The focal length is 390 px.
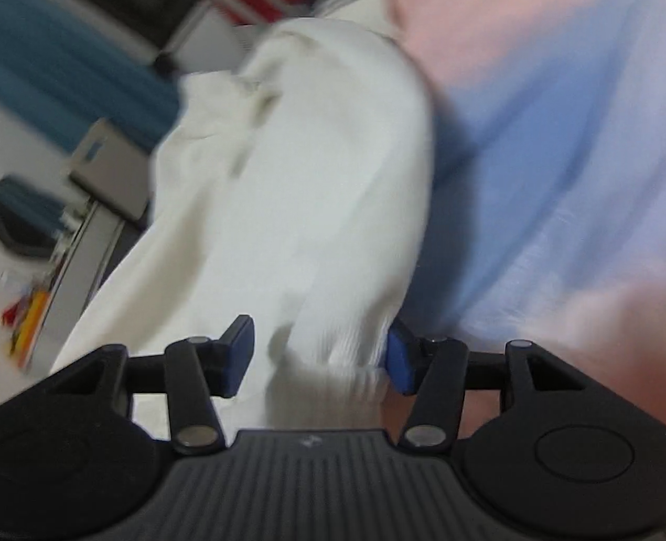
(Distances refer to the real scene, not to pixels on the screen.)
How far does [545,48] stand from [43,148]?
7.620ft

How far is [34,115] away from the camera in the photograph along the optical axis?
5.056 ft

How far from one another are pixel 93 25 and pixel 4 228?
1036 mm

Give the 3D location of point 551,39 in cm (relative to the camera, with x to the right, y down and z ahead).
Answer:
(15.8, -15.8, 20.9)

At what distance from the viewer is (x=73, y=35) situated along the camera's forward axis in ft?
4.093

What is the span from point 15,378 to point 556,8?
1842 mm

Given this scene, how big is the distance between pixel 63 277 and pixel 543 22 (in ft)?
4.871

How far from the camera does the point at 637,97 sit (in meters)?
0.146

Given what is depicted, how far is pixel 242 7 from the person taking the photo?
0.931 m

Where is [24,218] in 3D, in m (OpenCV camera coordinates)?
(-1.456, -0.211, 1.411)

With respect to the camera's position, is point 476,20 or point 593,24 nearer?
point 593,24

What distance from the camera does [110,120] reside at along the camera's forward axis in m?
1.652

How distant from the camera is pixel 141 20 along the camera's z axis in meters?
1.438

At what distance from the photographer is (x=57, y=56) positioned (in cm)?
131.9

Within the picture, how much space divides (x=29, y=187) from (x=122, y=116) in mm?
609

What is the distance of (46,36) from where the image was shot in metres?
1.222

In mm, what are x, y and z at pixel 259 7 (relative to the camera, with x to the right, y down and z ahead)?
(-246, -895, 1100)

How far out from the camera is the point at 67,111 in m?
1.572

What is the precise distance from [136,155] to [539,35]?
5.015 feet

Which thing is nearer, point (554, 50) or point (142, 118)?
point (554, 50)

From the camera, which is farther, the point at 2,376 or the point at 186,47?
the point at 186,47

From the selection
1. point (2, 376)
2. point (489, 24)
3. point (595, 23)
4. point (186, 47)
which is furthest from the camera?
point (186, 47)

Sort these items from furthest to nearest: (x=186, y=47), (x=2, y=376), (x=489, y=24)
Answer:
(x=186, y=47)
(x=2, y=376)
(x=489, y=24)
